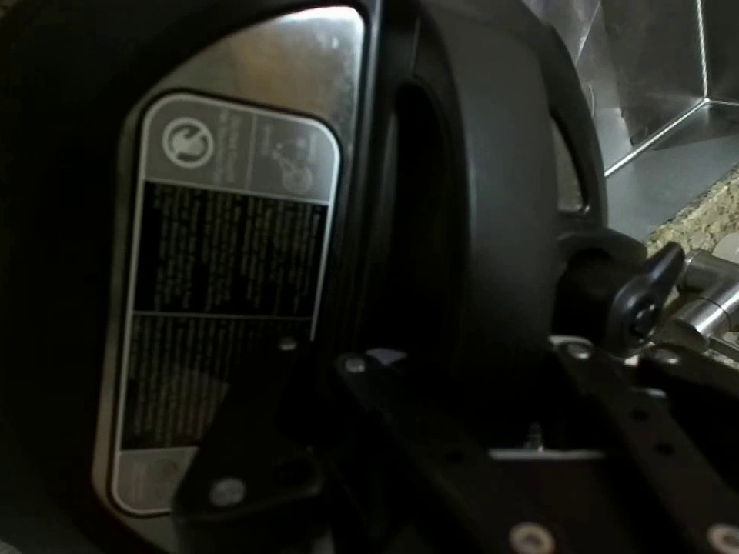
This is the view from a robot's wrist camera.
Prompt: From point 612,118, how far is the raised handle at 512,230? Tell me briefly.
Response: The estimated distance from the raised handle at 512,230 to point 612,118 is 73.3cm.

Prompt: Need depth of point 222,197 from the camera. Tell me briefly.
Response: From where the picture was taken, point 222,197 is about 14.1cm away.

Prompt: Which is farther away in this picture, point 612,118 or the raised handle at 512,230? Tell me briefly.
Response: As for point 612,118 and the raised handle at 512,230, the farther away is point 612,118.

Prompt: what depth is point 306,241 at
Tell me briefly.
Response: Point 306,241 is at a depth of 15.0cm.

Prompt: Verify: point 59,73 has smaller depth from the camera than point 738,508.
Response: No.

